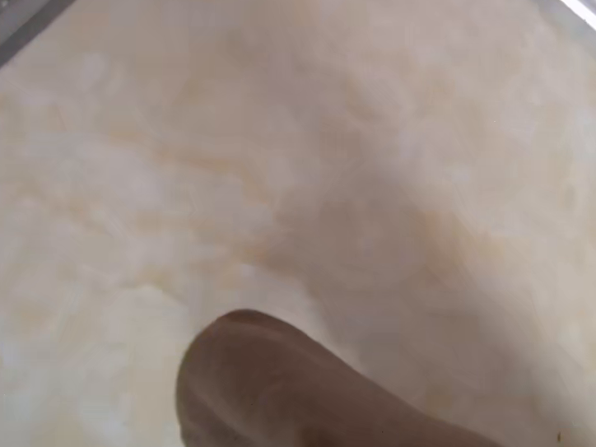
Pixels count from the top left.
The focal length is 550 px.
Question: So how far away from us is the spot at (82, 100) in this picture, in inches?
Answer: 11.1in or so.

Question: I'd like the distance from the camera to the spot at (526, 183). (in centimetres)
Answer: It's 30.4cm away.

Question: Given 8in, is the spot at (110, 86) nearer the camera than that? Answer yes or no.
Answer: No.

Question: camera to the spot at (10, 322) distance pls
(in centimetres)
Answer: Approximately 25.3cm.

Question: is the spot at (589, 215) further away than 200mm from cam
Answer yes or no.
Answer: Yes.

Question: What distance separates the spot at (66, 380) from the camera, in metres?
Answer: I'd say 0.250m.

